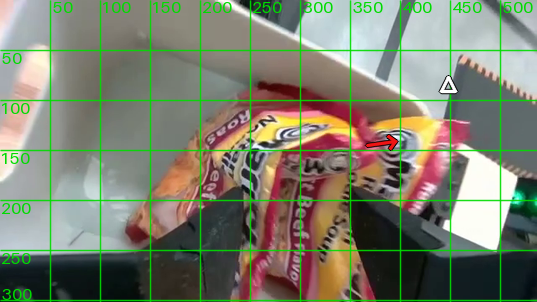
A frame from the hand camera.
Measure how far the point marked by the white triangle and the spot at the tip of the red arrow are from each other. The segment joining the point marked by the white triangle and the spot at the tip of the red arrow has a length of 144.2 cm.
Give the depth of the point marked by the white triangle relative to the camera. The distance from the camera to the point marked by the white triangle is 128.6 cm.
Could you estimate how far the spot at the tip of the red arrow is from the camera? The distance between the camera and the spot at the tip of the red arrow comes out to 11.4 cm.
